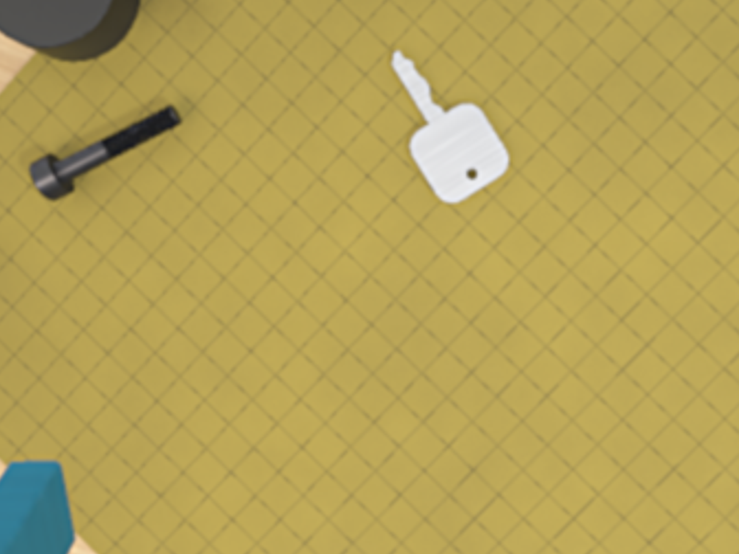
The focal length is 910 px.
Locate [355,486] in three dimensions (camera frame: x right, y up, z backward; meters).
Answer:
(-0.005, -0.074, -0.318)

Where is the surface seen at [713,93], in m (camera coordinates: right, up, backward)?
(0.115, 0.061, -0.301)

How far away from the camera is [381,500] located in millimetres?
317

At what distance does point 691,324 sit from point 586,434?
0.170ft

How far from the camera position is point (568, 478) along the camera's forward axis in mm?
309

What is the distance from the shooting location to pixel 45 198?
328 mm

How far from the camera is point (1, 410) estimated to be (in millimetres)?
332

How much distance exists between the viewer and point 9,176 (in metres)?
0.329

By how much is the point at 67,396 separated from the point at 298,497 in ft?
0.295

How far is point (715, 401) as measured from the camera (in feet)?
0.994

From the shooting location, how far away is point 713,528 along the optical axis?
304mm

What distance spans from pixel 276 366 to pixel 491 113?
0.376 feet

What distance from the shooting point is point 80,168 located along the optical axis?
315 mm

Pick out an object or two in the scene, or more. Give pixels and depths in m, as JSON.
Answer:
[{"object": "key", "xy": [451, 141], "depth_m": 0.307}, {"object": "bolt", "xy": [97, 154], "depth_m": 0.314}]
